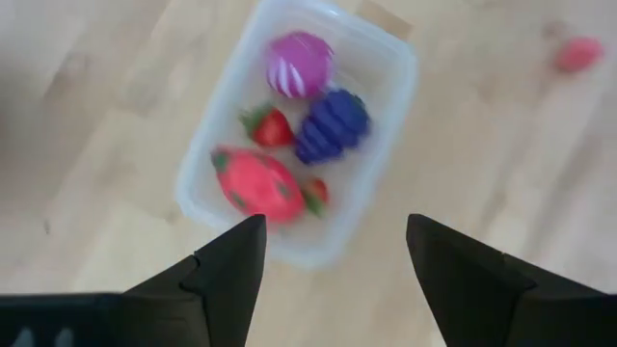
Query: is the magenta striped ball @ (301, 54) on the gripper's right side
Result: no
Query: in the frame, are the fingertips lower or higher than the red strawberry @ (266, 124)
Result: lower
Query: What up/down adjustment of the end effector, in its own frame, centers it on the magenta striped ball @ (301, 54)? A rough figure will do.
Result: up by 61 mm
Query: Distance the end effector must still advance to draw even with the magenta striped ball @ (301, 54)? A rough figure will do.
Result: 136 mm
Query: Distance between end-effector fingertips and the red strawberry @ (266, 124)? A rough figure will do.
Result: 140 mm
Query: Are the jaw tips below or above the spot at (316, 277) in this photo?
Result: above
